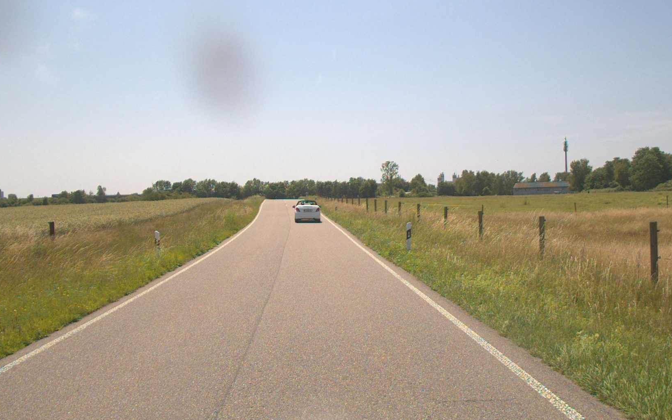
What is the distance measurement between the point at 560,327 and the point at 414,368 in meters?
2.32

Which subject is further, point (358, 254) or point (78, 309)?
point (358, 254)

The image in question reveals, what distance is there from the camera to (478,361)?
655 cm

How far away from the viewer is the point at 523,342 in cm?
737

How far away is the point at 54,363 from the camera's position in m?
7.11

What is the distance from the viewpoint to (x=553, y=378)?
5.95 m

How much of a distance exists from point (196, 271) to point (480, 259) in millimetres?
7043

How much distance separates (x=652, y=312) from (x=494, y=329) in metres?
2.33

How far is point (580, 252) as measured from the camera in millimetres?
16081

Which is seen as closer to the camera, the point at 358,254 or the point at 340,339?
the point at 340,339

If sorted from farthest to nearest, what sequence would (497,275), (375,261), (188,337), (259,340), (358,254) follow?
(358,254) → (375,261) → (497,275) → (188,337) → (259,340)

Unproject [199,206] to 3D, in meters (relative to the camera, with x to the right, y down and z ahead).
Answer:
(-14.14, -0.37, 68.56)

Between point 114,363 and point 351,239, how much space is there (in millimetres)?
20808

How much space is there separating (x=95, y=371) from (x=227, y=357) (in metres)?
1.30

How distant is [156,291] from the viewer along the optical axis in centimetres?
1309

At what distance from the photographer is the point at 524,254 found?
15478 mm

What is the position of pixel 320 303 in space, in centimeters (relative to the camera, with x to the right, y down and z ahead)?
(-25, 140, 1033)

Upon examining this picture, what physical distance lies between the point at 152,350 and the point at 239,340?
0.97 m

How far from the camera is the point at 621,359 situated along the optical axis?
19.0ft

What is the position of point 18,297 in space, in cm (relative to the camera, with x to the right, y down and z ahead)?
(-502, 133, 1049)

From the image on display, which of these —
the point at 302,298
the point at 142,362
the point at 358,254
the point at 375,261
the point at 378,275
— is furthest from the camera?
the point at 358,254

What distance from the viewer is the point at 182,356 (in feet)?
22.7
